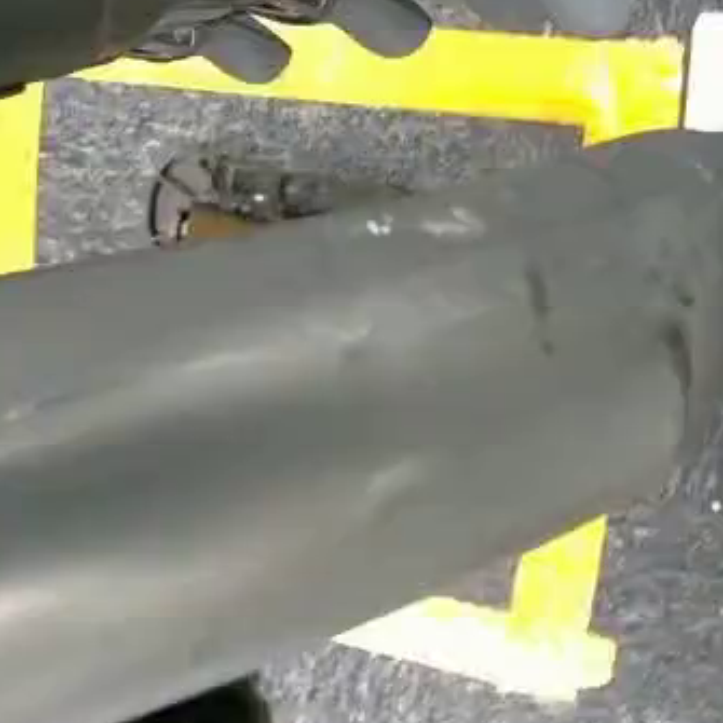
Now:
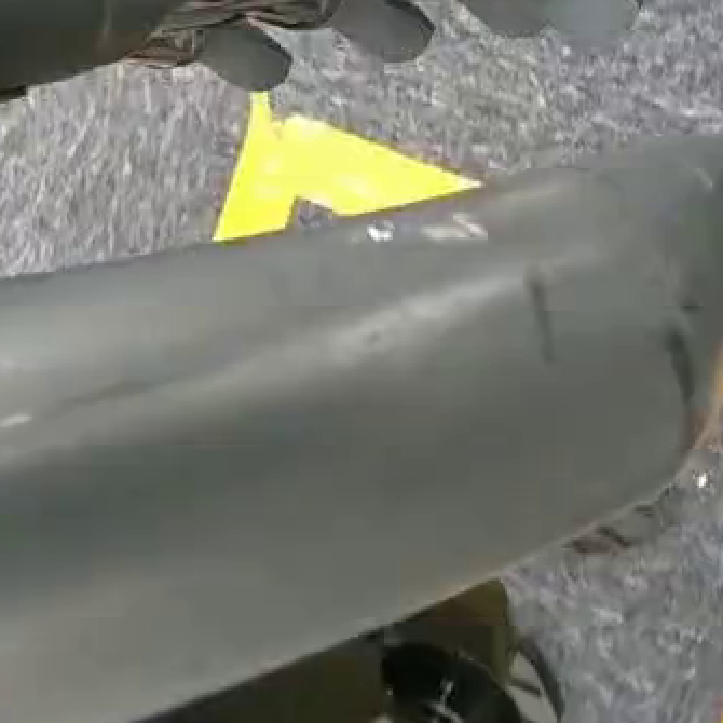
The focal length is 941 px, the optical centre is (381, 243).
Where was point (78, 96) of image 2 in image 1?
out of view
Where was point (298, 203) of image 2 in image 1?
hidden
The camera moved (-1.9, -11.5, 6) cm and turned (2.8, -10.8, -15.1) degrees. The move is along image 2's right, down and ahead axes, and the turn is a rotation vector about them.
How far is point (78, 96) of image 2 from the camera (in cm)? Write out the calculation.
Match in image 1: out of view, so can't triangulate
Depth by eye ~ 86.6 cm
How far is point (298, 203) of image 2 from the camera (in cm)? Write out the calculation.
Match in image 1: hidden, so can't triangulate
Depth by eye ~ 77.3 cm
